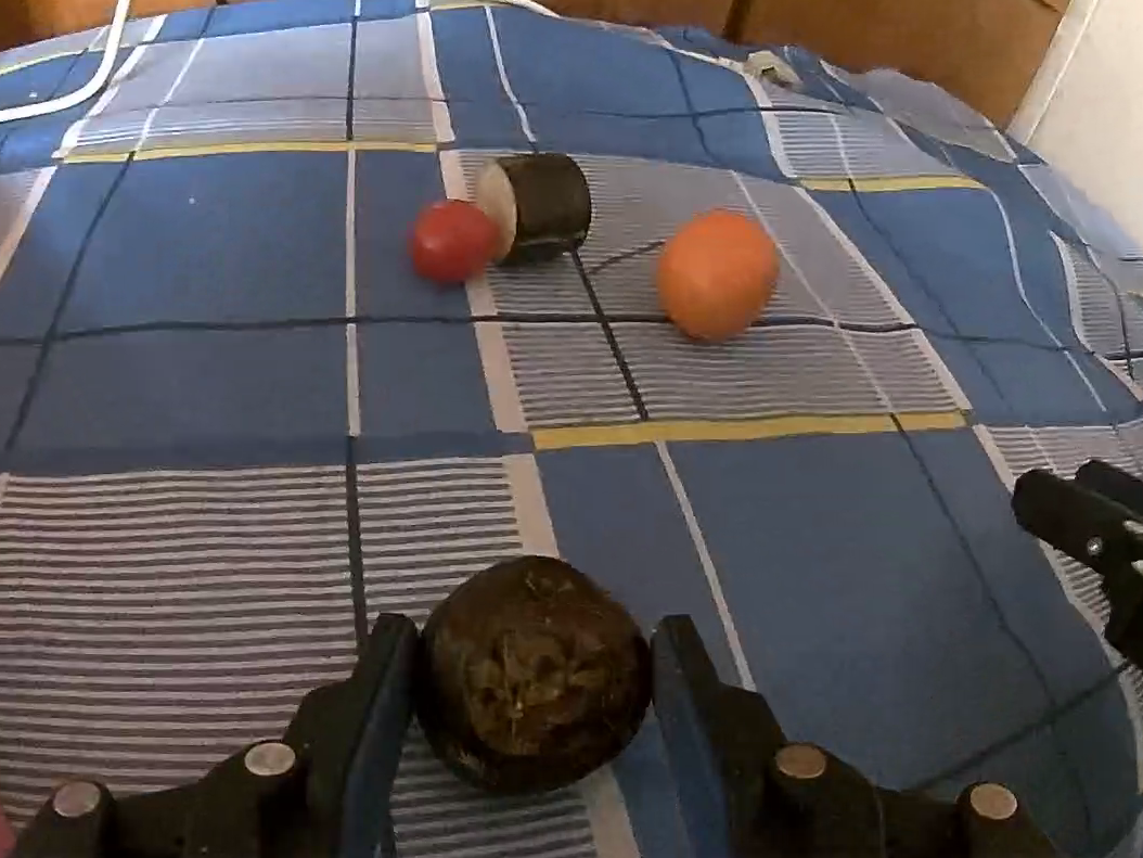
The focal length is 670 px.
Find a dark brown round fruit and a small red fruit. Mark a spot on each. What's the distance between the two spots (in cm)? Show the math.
Dark brown round fruit: at (535, 669), depth ≈ 10.0 cm
Small red fruit: at (448, 241), depth ≈ 18.8 cm
Offset across the image ≈ 9.9 cm
Depth offset = 18.8 - 10.0 = 8.8 cm
Distance = sqrt(offset across the image^2 + depth offset^2) = sqrt(9.9^2 + 8.8^2) = 13.2 cm
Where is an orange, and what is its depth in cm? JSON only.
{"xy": [717, 273], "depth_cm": 18.3}
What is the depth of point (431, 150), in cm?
24.8
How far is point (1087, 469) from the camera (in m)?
0.163
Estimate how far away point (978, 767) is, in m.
0.122
